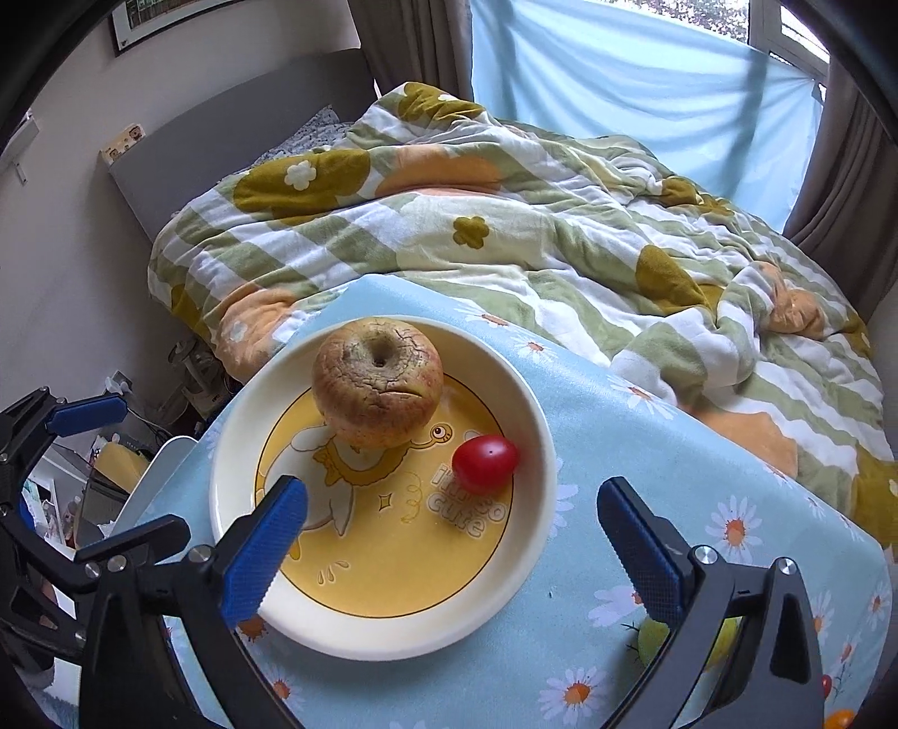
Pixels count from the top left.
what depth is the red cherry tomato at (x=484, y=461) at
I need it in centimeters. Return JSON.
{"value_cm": 16.8}
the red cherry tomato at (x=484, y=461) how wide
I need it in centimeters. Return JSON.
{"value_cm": 3.5}
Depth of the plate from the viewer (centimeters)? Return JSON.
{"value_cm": 16.6}
